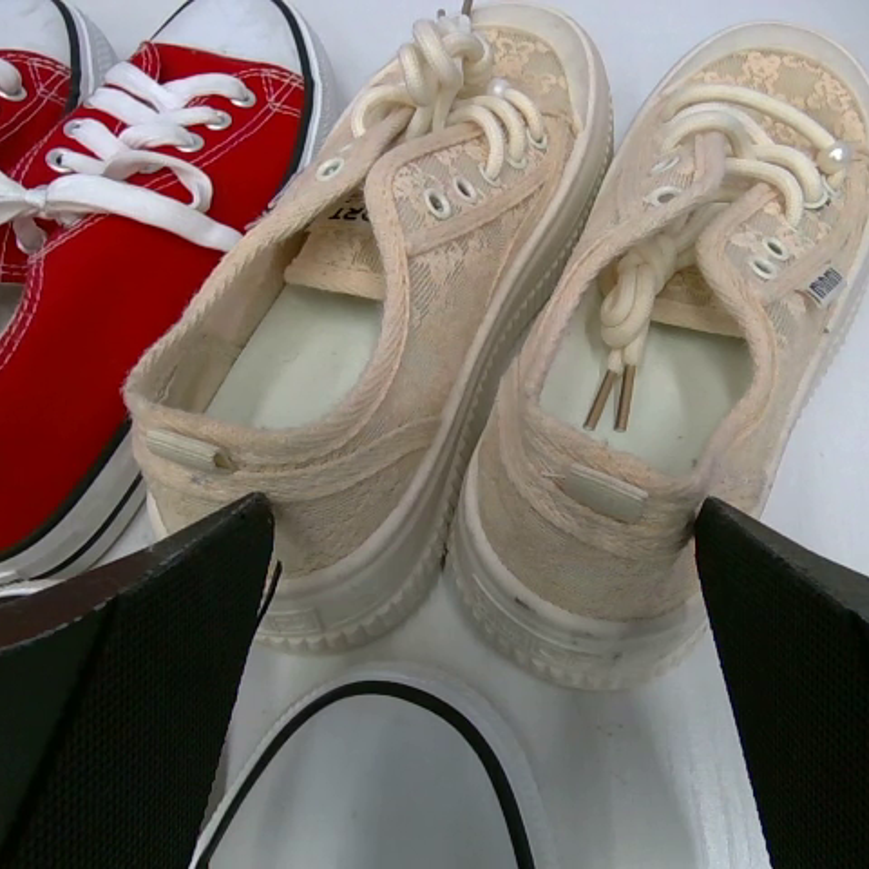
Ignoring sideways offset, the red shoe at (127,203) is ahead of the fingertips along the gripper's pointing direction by 10.0 centimetres.
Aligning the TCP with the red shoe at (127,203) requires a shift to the left.
